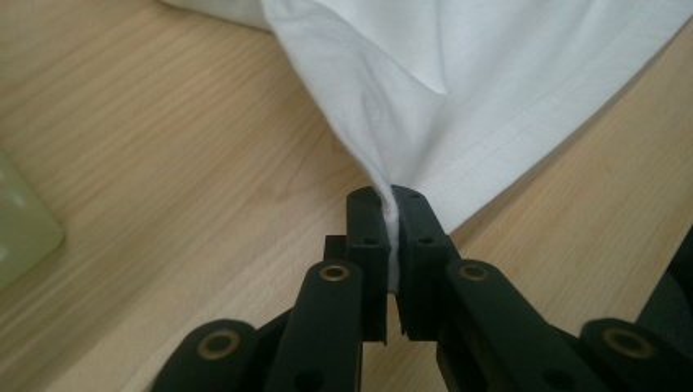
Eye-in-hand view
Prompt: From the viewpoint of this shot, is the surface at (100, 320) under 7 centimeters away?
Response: no

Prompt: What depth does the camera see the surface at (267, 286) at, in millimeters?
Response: Looks like 134 millimeters.

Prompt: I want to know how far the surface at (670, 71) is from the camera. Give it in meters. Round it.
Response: That's 0.17 meters.

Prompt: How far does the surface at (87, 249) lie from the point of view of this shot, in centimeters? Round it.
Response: Looks like 14 centimeters.

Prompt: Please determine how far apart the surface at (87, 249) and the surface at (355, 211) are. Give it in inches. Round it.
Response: Straight line: 5 inches.

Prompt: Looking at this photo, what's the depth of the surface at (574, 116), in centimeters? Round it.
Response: Roughly 16 centimeters.

